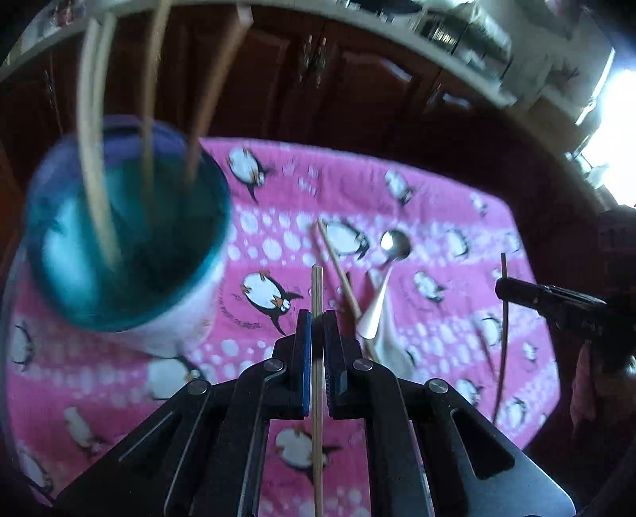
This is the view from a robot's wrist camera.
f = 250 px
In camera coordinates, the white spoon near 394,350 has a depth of 21.4 centimetres.
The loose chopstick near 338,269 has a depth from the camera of 24.9 centimetres.
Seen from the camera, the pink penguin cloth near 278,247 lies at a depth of 24.4 centimetres.
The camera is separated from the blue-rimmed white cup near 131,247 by 12.8 centimetres.
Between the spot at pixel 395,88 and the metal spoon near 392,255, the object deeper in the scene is the spot at pixel 395,88.
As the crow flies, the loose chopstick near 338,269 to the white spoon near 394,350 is 9.9 centimetres.
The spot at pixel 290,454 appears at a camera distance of 14.3 centimetres.
